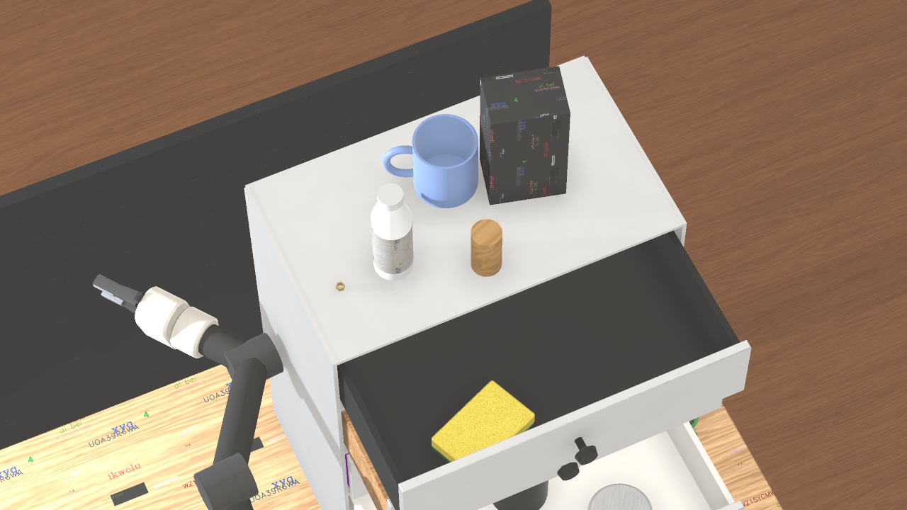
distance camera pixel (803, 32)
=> 5.25 m.
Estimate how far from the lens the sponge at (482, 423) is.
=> 3.20 m.
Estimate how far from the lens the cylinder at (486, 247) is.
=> 3.15 m.
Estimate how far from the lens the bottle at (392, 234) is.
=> 3.12 m.
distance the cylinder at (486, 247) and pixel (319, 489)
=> 0.61 m.
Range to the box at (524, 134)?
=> 3.14 m.
